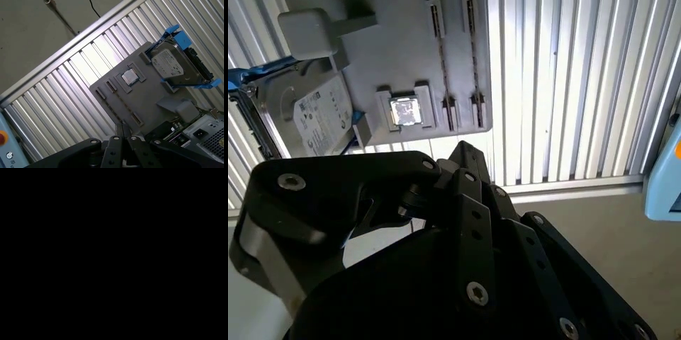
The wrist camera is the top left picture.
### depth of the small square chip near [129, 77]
Maybe 35.5 centimetres.

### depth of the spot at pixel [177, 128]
Maybe 30.0 centimetres.

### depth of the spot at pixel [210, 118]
Maybe 36.1 centimetres.

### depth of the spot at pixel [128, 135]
Maybe 12.6 centimetres.

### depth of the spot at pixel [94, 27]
Maybe 37.0 centimetres.

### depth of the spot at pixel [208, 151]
Maybe 26.4 centimetres.

